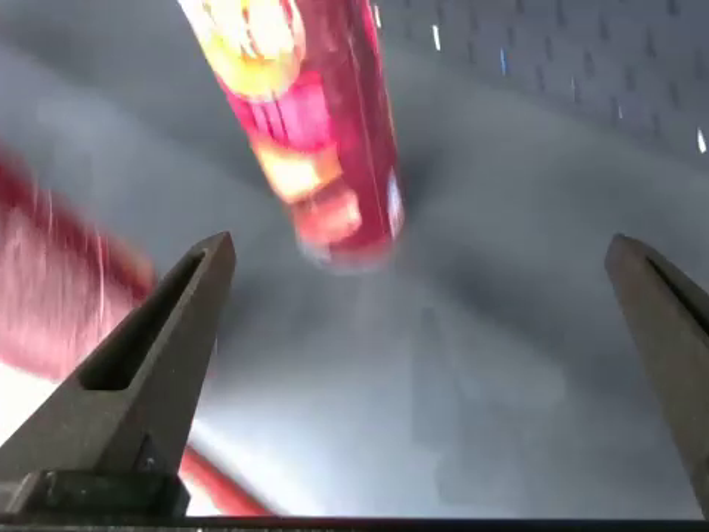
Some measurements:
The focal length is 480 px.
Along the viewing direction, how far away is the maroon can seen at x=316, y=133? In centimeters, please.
Around 17.7 cm.
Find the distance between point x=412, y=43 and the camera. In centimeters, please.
About 34.3 cm.
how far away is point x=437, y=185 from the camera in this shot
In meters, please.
The camera is 0.289 m from point x=437, y=185.
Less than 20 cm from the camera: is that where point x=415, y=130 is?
No.
